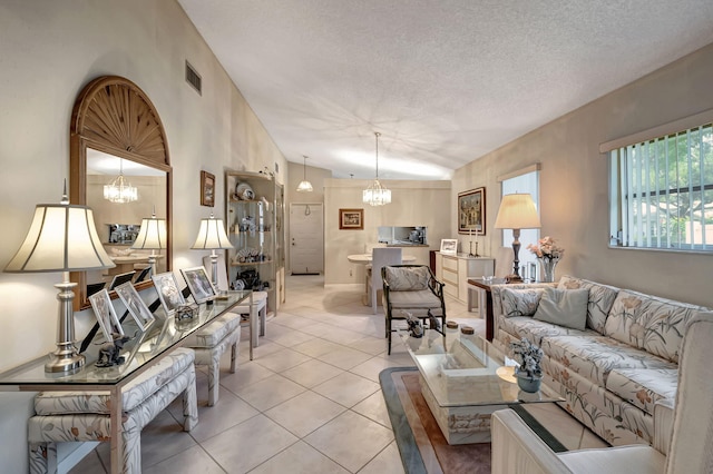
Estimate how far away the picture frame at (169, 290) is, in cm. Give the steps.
Edges: (156, 274), (173, 312)
True size ≈ 31.0 cm
Size in pixels = sqrt((173 - 156)^2 + (312 - 274)^2) = 42 px
Focal length ≈ 310 px
Depth = focal length * true size / size in pixels = 310 * 31.0 / 42 = 228.8 cm
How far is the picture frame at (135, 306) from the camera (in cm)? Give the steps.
Edges: (121, 284), (149, 327)
True size ≈ 31.4 cm
Size in pixels = sqrt((149 - 121)^2 + (327 - 284)^2) = 51 px
Depth = focal length * true size / size in pixels = 310 * 31.4 / 51 = 190.9 cm
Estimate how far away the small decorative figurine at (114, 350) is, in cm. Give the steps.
Edges: (96, 365), (130, 337)
True size ≈ 19.7 cm
Size in pixels = sqrt((130 - 96)^2 + (365 - 337)^2) = 44 px
Depth = focal length * true size / size in pixels = 310 * 19.7 / 44 = 138.8 cm
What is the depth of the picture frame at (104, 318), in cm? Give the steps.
Edges: (94, 293), (113, 340)
True size ≈ 25.8 cm
Size in pixels = sqrt((113 - 94)^2 + (340 - 293)^2) = 51 px
Depth = focal length * true size / size in pixels = 310 * 25.8 / 51 = 156.8 cm
